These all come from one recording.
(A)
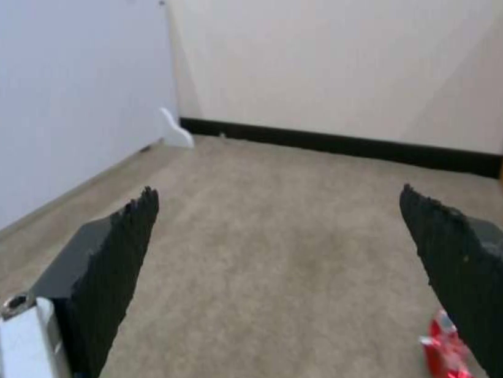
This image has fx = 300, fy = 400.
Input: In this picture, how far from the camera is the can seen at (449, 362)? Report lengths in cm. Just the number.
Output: 35.0
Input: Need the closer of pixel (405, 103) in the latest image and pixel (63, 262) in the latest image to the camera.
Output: pixel (63, 262) in the latest image
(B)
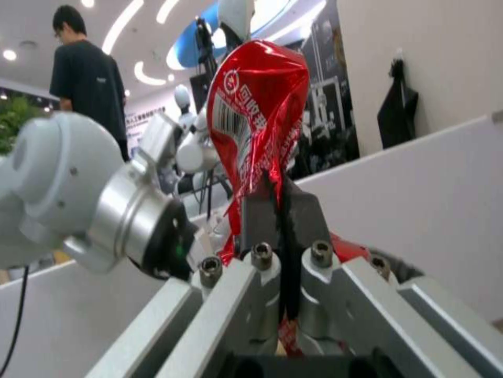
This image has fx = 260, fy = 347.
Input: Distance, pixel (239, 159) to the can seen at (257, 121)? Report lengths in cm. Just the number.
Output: 1.9
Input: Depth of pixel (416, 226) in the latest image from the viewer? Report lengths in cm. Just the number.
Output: 62.6
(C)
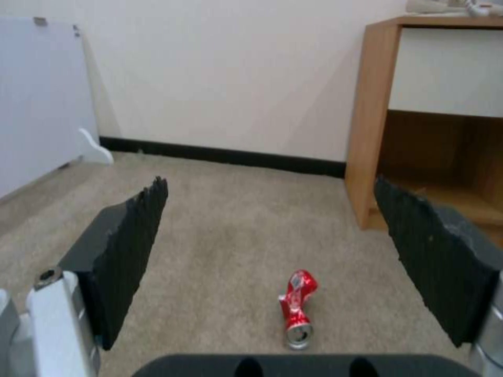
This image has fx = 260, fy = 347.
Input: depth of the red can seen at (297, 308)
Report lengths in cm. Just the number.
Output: 45.5
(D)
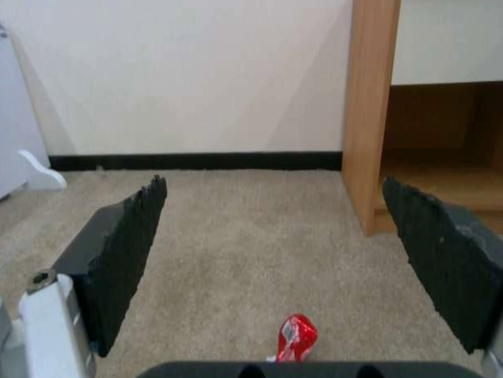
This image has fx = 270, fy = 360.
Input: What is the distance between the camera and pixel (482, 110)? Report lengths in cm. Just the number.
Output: 76.7
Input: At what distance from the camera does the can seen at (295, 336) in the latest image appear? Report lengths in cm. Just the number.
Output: 40.5
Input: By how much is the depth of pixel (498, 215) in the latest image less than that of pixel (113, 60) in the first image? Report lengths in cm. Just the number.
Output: 33.6
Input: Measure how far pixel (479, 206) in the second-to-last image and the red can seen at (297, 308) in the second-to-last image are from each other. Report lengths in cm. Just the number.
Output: 67.6
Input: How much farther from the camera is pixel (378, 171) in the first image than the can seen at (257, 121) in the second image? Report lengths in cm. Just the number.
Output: 76.6
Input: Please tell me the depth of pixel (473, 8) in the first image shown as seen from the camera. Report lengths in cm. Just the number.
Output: 75.2
